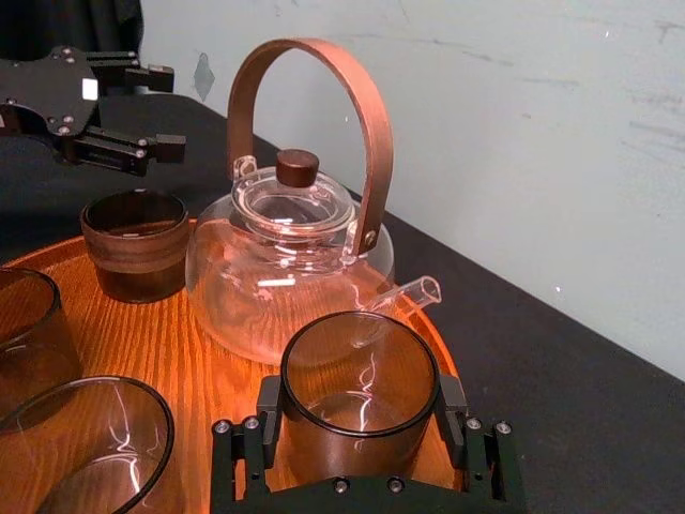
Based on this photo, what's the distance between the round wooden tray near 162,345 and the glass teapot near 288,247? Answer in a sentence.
I'd say 0.115 m.
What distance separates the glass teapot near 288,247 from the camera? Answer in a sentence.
I'd say 0.250 m.
